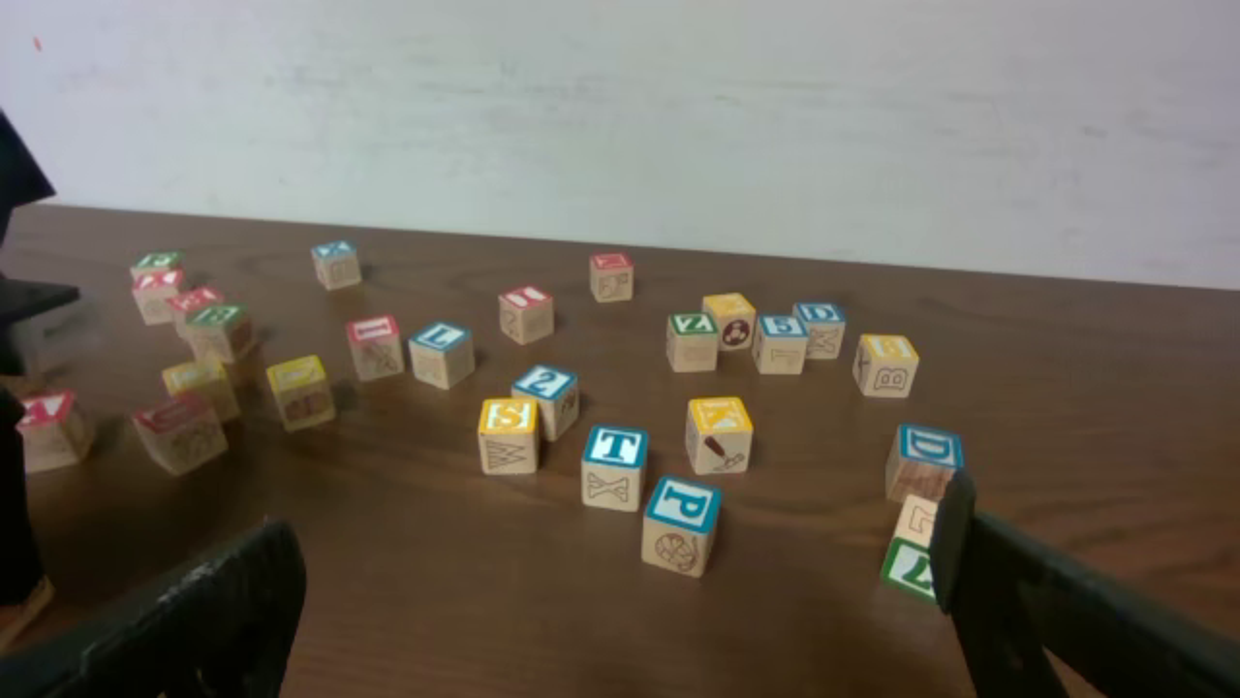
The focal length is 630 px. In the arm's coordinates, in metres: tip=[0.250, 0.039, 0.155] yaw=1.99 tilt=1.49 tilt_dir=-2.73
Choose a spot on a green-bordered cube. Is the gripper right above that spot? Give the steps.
Green-bordered cube: pixel (690, 326)
Where the gripper would land: below the image
Error right in the image ~ 0.049 m
Error up in the image ~ 0.309 m
Image right, in the arm's axes = (cos(yaw), sin(yaw)) = (cos(1.99), sin(1.99)) = (-0.407, 0.913)
Image up, in the arm's axes = (-sin(yaw), cos(yaw)) = (-0.913, -0.407)
Move = error right * image right + error up * image up = 0.049 * (-0.407, 0.913) + 0.309 * (-0.913, -0.407) = (-0.302, -0.081) m
Goal = tip + move = (0.250, 0.039) + (-0.302, -0.081) = (-0.052, -0.042) m
Distance to move = sqrt((-0.302)**2 + (-0.081)**2) = 0.313 m
Lined up (within 0.02 m)? 0.313 >= 0.02, so no
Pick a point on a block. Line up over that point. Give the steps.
Block: pixel (682, 510)
Where the gripper would land: below the image
Error right in the image ~ 0.029 m
Error up in the image ~ 0.144 m
Image right, in the arm's axes = (cos(yaw), sin(yaw)) = (cos(1.99), sin(1.99)) = (-0.407, 0.913)
Image up, in the arm's axes = (-sin(yaw), cos(yaw)) = (-0.913, -0.407)
Move = error right * image right + error up * image up = 0.029 * (-0.407, 0.913) + 0.144 * (-0.913, -0.407) = (-0.143, -0.032) m
Goal = tip + move = (0.250, 0.039) + (-0.143, -0.032) = (0.107, 0.007) m
Distance to move = sqrt((-0.143)**2 + (-0.032)**2) = 0.147 m
Lined up to begin with (within 0.02 m)? 0.147 >= 0.02, so no
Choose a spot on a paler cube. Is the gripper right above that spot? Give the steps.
Paler cube: pixel (440, 346)
Where the gripper would land: below the image
Error right in the image ~ -0.111 m
Error up in the image ~ 0.282 m
Image right, in the arm's axes = (cos(yaw), sin(yaw)) = (cos(1.99), sin(1.99)) = (-0.407, 0.913)
Image up, in the arm's axes = (-sin(yaw), cos(yaw)) = (-0.913, -0.407)
Move = error right * image right + error up * image up = -0.111 * (-0.407, 0.913) + 0.282 * (-0.913, -0.407) = (-0.212, -0.216) m
Goal = tip + move = (0.250, 0.039) + (-0.212, -0.216) = (0.038, -0.177) m
Distance to move = sqrt((-0.212)**2 + (-0.216)**2) = 0.303 m
Lined up (within 0.02 m)? 0.303 >= 0.02, so no
